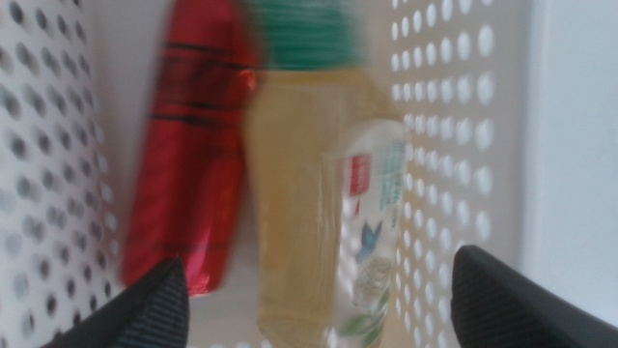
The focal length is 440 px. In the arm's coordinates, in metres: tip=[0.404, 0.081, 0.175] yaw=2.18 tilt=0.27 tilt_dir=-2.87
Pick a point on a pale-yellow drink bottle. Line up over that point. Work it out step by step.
Pale-yellow drink bottle: at (314, 202)
Going straight down, the gripper lands at: (308, 240)
Offset right in the image: about 0.003 m
Offset up in the image: about 0.015 m
Image right, in the arm's axes = (cos(yaw), sin(yaw)) = (cos(2.18), sin(2.18)) = (-0.572, 0.820)
Image up, in the arm's axes = (-sin(yaw), cos(yaw)) = (-0.820, -0.572)
Move = offset right * image right + offset up * image up = 0.003 * (-0.572, 0.820) + 0.015 * (-0.820, -0.572) = (-0.014, -0.006) m
Goal = tip + move = (0.404, 0.081) + (-0.014, -0.006) = (0.390, 0.075) m
Distance to move = sqrt((-0.014)^2 + (-0.006)^2) = 0.015 m
Already lined up (within 0.02 m)? 0.015 < 0.02, so yes
